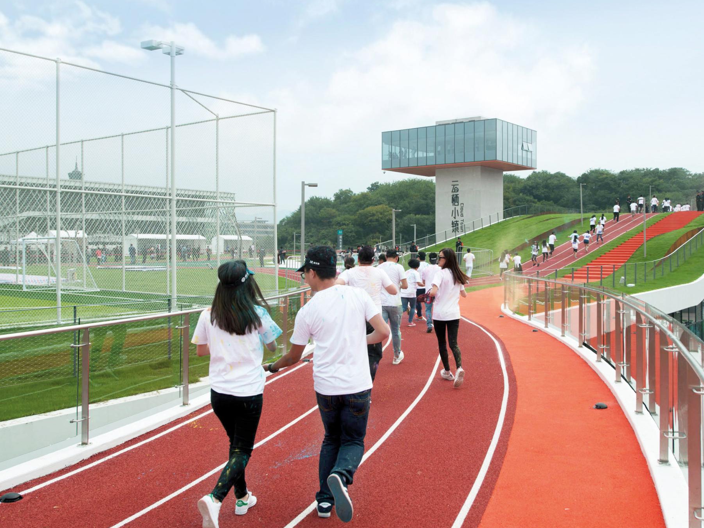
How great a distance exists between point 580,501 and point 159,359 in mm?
5487

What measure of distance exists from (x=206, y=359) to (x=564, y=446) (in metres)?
5.03

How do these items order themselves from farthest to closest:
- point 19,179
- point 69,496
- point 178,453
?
point 19,179 > point 178,453 > point 69,496

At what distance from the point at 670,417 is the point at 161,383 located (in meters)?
6.14

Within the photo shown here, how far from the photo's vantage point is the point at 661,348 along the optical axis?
205 inches

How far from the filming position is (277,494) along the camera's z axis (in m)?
5.04

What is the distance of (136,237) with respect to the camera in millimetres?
18941

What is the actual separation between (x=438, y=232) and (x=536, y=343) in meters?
48.4

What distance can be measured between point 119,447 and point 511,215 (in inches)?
2463

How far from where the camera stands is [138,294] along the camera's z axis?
1864cm

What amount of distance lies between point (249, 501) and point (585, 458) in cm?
318

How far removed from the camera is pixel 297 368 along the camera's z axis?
10253 mm

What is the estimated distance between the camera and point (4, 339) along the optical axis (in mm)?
5830

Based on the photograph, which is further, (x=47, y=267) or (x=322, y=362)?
(x=47, y=267)

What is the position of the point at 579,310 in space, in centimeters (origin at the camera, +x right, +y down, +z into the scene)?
(456, 94, 1163)

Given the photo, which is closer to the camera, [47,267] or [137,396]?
[137,396]

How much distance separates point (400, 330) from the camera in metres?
13.5

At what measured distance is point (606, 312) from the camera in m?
9.56

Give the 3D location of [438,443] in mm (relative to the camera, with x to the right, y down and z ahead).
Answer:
(902, 1845, 6156)

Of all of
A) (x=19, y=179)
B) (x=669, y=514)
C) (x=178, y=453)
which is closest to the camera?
(x=669, y=514)

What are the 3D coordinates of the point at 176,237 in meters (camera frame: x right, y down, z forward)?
(-4.35, -0.67, 15.56)

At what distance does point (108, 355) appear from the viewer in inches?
283

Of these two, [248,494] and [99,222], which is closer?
[248,494]
